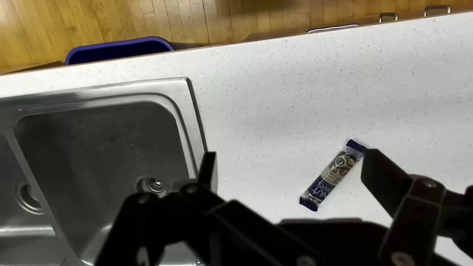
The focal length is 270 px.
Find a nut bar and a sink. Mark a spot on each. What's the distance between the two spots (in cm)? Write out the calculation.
Nut bar: pixel (332, 176), depth ≈ 48.9 cm
Sink: pixel (177, 86), depth ≈ 47.1 cm
Difference in the image plane ≈ 31.9 cm
Depth difference = 48.9 − 47.1 = 1.8 cm
Total distance = √(difference in the image plane² + depth difference²) = √(31.9² + 1.8²) = 32.0 cm
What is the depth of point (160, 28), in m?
1.31
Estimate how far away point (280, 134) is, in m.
0.49
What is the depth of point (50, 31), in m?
1.38
